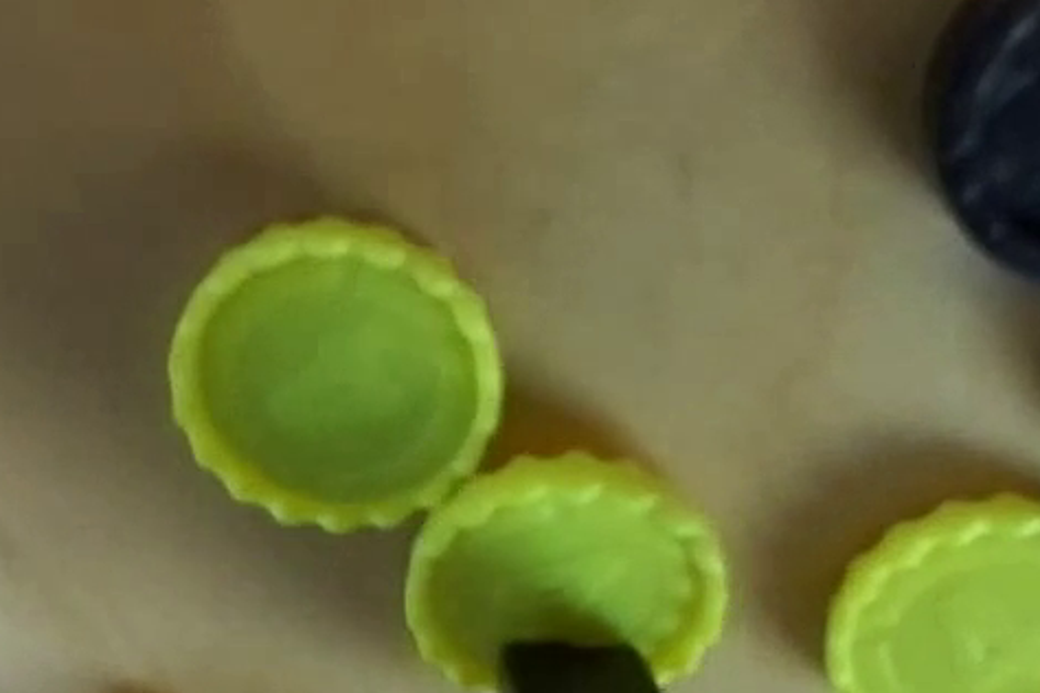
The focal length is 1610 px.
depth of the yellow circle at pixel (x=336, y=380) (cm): 15.3
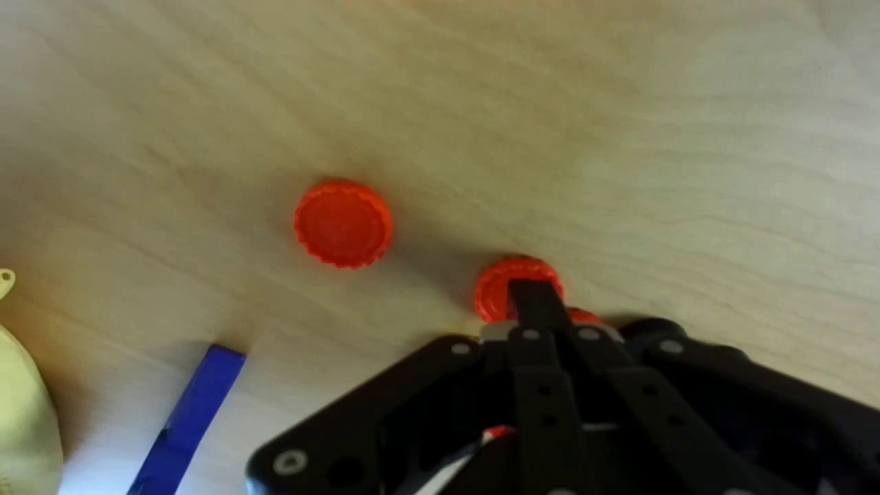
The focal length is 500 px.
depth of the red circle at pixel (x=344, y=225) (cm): 16.2
